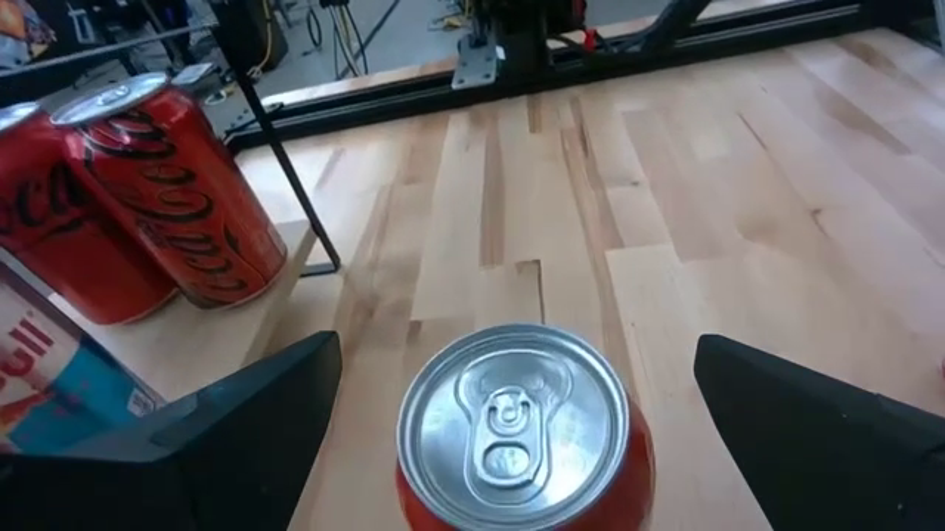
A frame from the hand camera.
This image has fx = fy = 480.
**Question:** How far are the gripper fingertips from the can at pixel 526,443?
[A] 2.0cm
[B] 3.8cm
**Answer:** A

